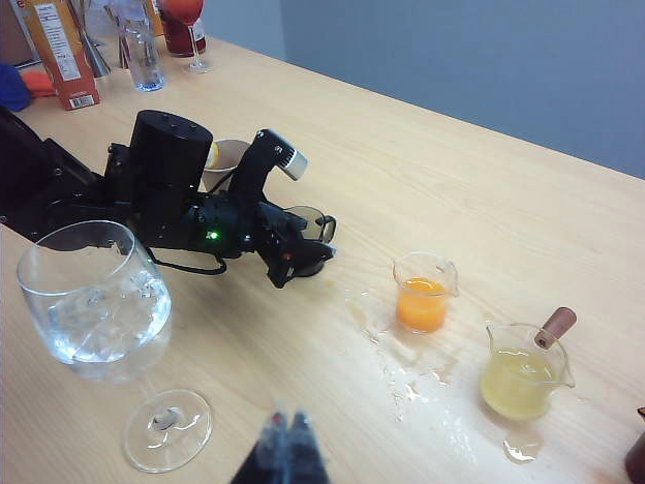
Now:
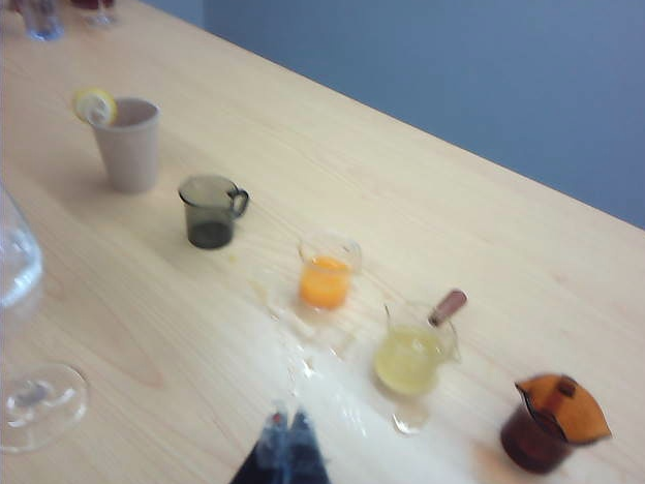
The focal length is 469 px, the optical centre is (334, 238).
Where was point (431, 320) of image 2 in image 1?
[537, 340]
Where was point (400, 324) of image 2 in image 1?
[504, 345]
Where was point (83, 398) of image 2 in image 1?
[208, 422]
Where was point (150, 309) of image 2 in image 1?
[259, 336]
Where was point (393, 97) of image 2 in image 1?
[476, 101]
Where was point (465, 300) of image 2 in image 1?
[575, 318]
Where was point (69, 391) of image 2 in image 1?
[197, 416]
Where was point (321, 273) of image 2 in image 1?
[418, 296]
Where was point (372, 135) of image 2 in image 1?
[459, 148]
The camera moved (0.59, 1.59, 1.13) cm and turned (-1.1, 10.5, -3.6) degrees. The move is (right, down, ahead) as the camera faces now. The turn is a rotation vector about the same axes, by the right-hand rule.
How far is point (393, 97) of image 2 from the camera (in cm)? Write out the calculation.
Same point in image 1: (476, 101)
Lens distortion: small
Corrected for the turn = (476, 101) rotated by (1.1, -10.5, 3.6) degrees = (395, 103)
Disparity in y = 103 - 97 = 6 px, too small to triangulate
Depth by eye ~ 145.3 cm
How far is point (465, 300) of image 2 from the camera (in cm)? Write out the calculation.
Same point in image 1: (575, 318)
Lens distortion: small
Corrected for the turn = (575, 318) rotated by (1.1, -10.5, 3.6) degrees = (469, 315)
Disparity in y = 315 - 300 = 15 px
Pixels from centre = 315 - 238 = 77 px
Depth = (focal length * move down - pixels from centre * move ahead) / disparity = (469 * 1.59 - 77 * 1.13) / 15 = (745.71 - 87.01) / 15 = 658.7 / 15 = 43.9 cm
